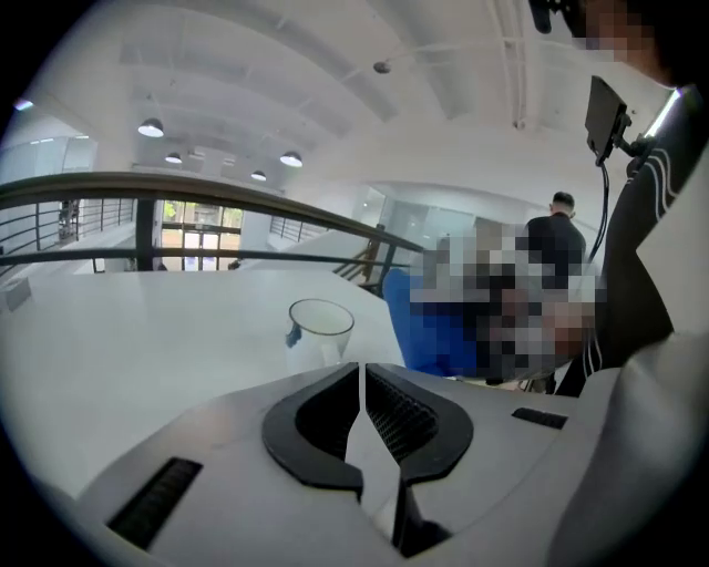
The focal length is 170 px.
What's the depth of pixel (383, 342) in this frame, in centimeters? Answer in a sentence. -> Pixel (383, 342) sits about 35cm away.
Compared with pixel (455, 151), is pixel (238, 203) closer to the camera? Yes or no? -> yes
Seen from the camera, which is farther off, pixel (222, 311) or pixel (290, 237)? Answer in a sentence. -> Pixel (290, 237) is more distant.
So is pixel (380, 141) further from the camera than 500cm, would you say? Yes or no? -> no
How far does the camera sit from pixel (410, 143), in centimeters? Answer in a sentence. -> Its depth is about 273cm.
